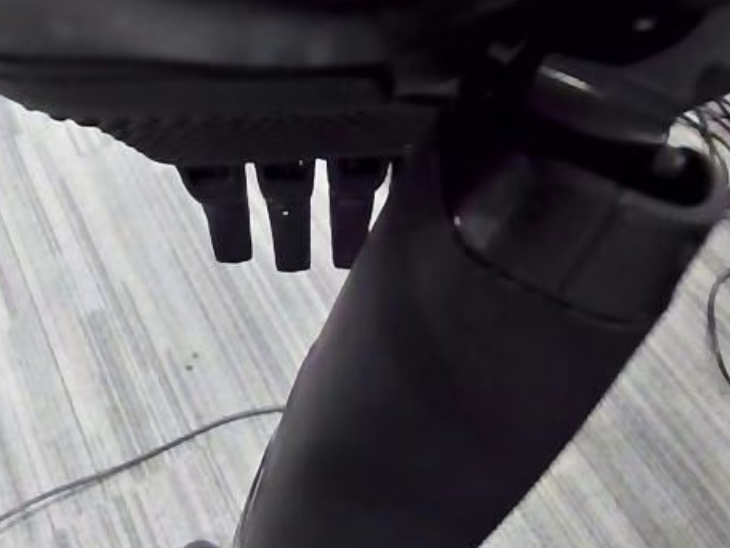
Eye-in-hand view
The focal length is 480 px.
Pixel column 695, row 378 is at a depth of 26.8 inches.
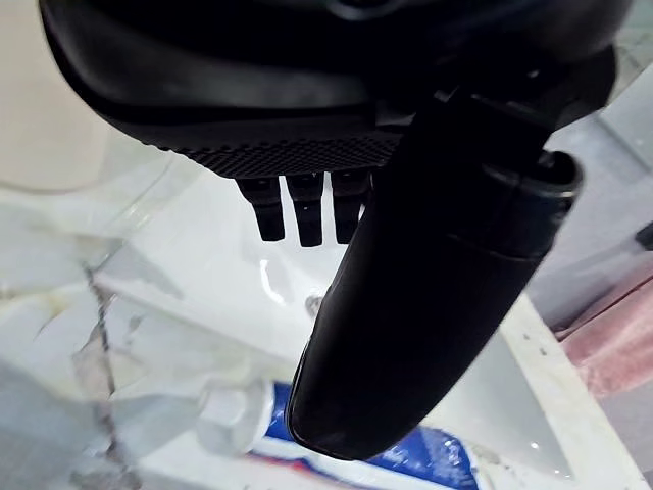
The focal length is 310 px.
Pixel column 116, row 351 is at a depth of 7.0 inches.
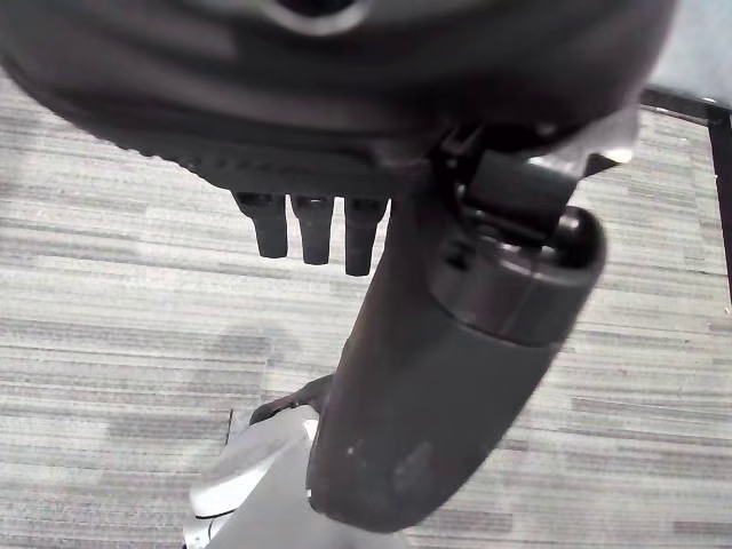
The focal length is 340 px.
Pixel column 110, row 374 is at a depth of 21.7 inches.
